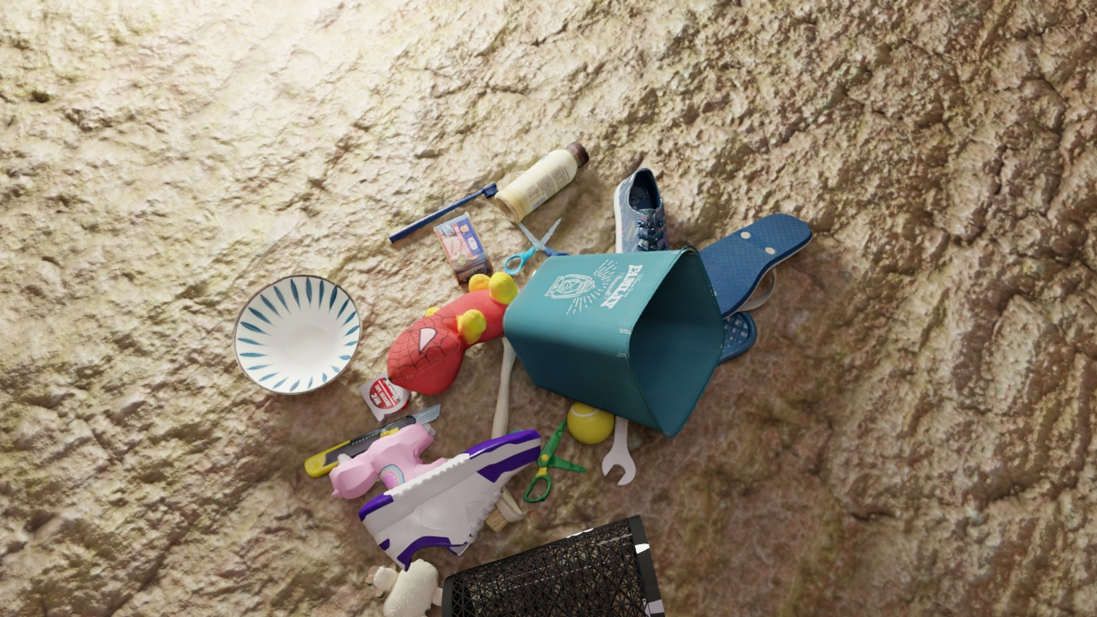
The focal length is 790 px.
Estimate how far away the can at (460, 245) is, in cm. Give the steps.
Edge pixels: (462, 214), (490, 275)
Real size across the line of sight ≈ 10.1 cm
Size in pixels = √((490 - 462)² + (275 - 214)²) = 67 px
Depth = focal length × real size / size in pixels = 790 × 10.1 / 67 = 119.1 cm
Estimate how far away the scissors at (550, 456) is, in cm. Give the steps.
Edge pixels: (563, 421), (525, 502)
Real size across the line of sight ≈ 12.5 cm
Size in pixels = √((563 - 525)² + (502 - 421)²) = 89 px
Depth = focal length × real size / size in pixels = 790 × 12.5 / 89 = 111.0 cm
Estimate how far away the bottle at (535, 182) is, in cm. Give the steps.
Edge pixels: (502, 212), (585, 148)
Real size across the line of sight ≈ 16.4 cm
Size in pixels = √((585 - 502)² + (212 - 148)²) = 105 px
Depth = focal length × real size / size in pixels = 790 × 16.4 / 105 = 123.4 cm
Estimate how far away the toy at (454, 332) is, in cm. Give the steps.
Edge pixels: (398, 386), (511, 276)
Real size across the line of sight ≈ 22.1 cm
Size in pixels = √((511 - 398)² + (386 - 276)²) = 158 px
Depth = focal length × real size / size in pixels = 790 × 22.1 / 158 = 110.5 cm
